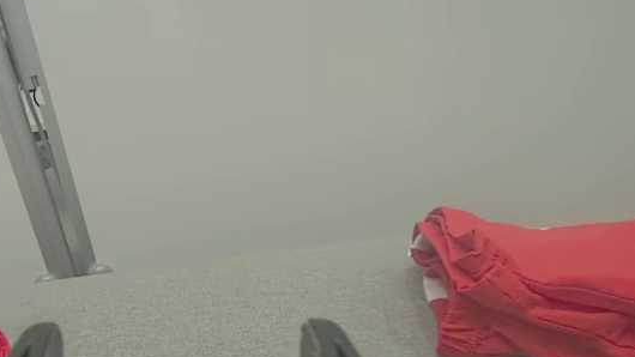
Q1. In three-dimensional space, how far apart are the spot at pixel (624, 70) and the spot at pixel (125, 313)? Round it.
A1. 25 inches

Q2. Who's farther from the camera here, the spot at pixel (593, 109) or the spot at pixel (125, 313)?
A2. That's the spot at pixel (593, 109).

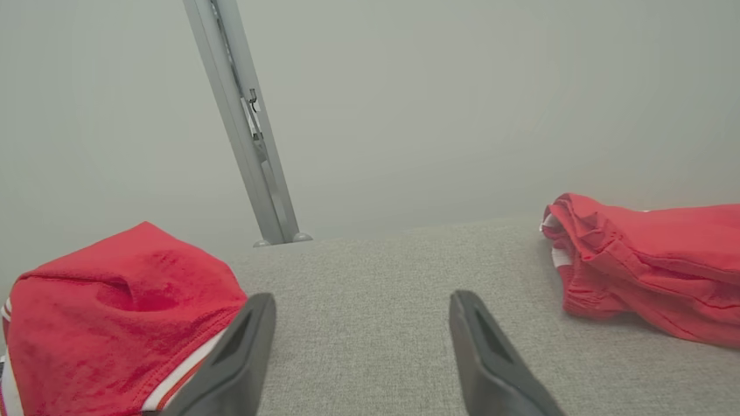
Q3. In three-dimensional space, how far apart are the spot at pixel (492, 132) and the spot at pixel (466, 86)? Round it.
A3. 3 inches

Q4. Who's farther from the camera here, the spot at pixel (492, 132) or the spot at pixel (15, 400)?
A4. That's the spot at pixel (492, 132).

